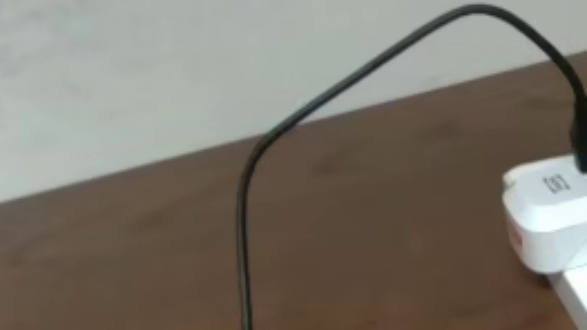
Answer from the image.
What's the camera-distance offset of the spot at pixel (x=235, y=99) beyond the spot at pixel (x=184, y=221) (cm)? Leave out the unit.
10.0
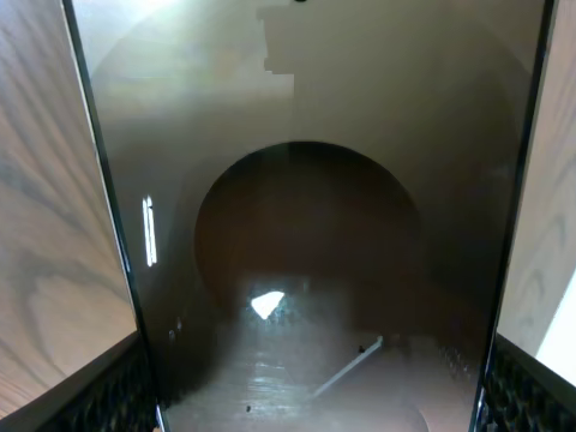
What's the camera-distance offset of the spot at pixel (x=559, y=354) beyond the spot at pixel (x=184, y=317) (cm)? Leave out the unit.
61.3
